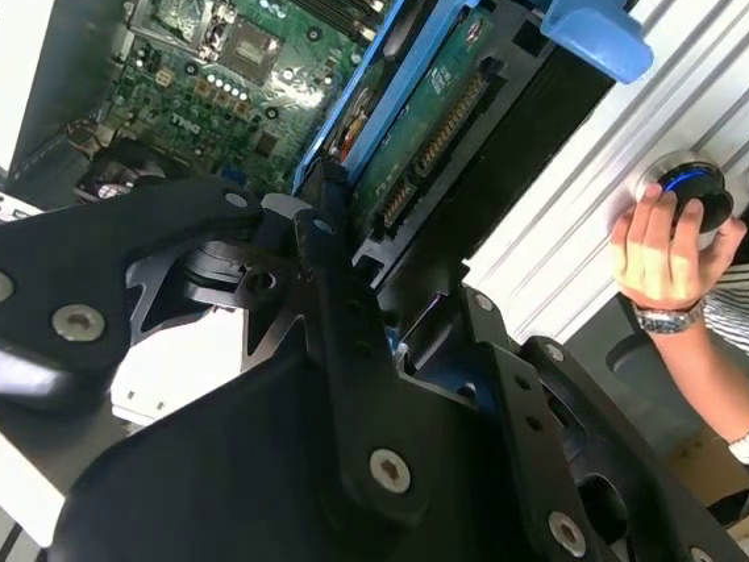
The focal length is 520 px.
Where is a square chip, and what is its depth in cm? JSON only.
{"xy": [253, 49], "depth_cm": 42.0}
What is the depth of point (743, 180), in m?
0.552
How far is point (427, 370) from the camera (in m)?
0.119
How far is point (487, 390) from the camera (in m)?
0.092
